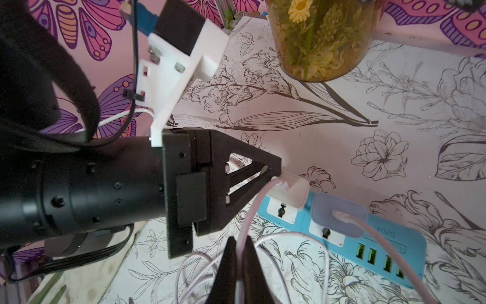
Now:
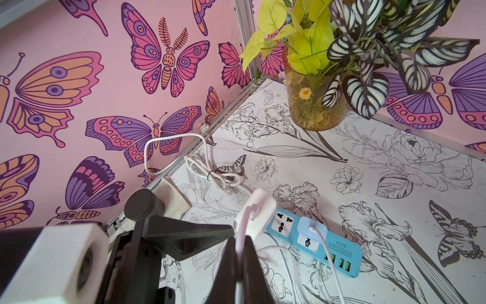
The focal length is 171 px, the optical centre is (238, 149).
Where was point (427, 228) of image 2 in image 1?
out of view
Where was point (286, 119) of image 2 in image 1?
[274, 71]
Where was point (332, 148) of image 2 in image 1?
[350, 105]
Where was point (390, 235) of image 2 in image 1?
[472, 250]
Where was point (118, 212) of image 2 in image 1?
hidden
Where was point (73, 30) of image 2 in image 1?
out of view
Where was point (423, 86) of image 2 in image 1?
out of view
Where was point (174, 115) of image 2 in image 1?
[111, 89]
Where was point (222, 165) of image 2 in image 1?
hidden
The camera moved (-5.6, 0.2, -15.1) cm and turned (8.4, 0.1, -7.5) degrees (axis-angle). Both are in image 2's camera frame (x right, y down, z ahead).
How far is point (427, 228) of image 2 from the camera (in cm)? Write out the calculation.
Same point in image 1: out of view, so can't triangulate
Estimated depth ≈ 29.0 cm
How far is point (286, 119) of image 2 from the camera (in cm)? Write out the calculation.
Same point in image 1: (274, 71)
Lens distortion: small, but non-square pixels can throw off triangulation
Estimated depth ≈ 48.4 cm
